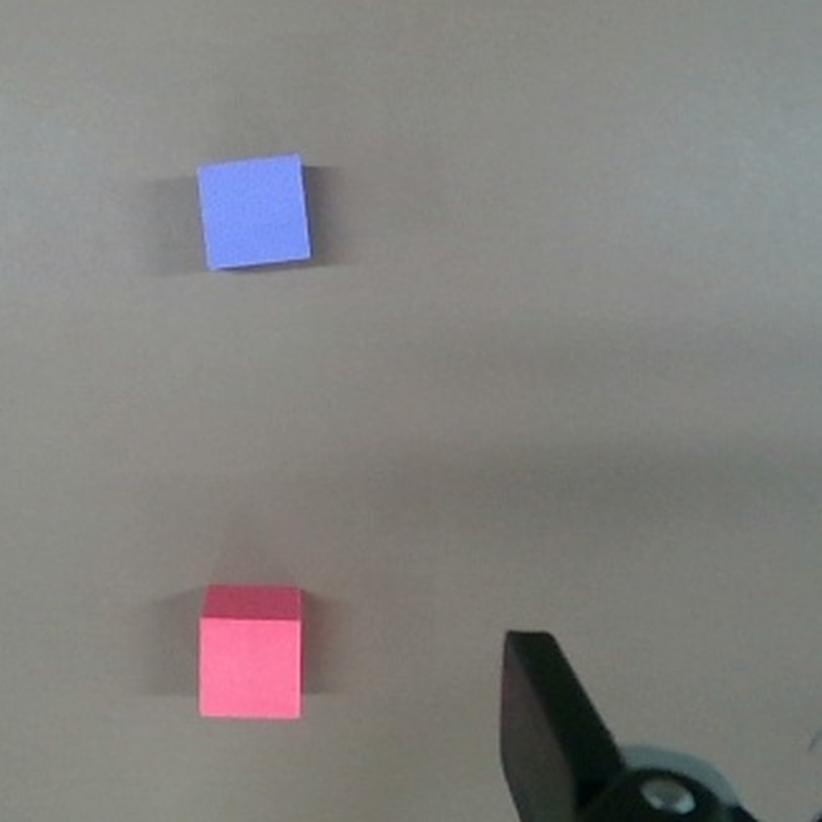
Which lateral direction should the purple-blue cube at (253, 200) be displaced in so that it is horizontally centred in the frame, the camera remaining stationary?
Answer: right
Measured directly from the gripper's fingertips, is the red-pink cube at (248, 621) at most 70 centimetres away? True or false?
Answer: true
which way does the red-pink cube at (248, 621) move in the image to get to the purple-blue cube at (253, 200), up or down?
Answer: up
